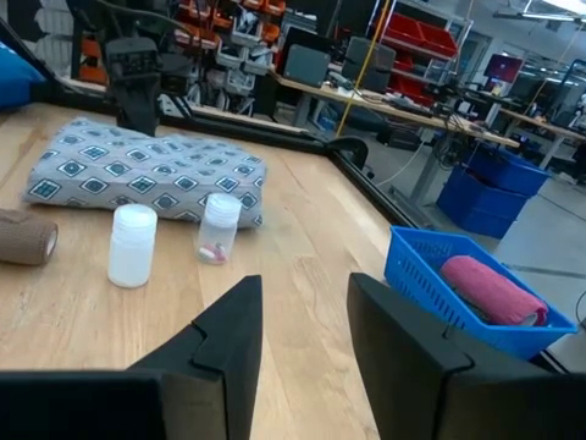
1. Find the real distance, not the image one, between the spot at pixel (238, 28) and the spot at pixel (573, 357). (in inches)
100.1in.
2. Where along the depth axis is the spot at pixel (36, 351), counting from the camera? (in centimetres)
23.7cm.
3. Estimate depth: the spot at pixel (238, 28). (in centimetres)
222.8cm.
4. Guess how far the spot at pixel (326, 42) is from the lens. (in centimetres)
235.0cm.
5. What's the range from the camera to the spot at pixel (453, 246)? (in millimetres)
467mm.
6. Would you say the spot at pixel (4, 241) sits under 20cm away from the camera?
No.
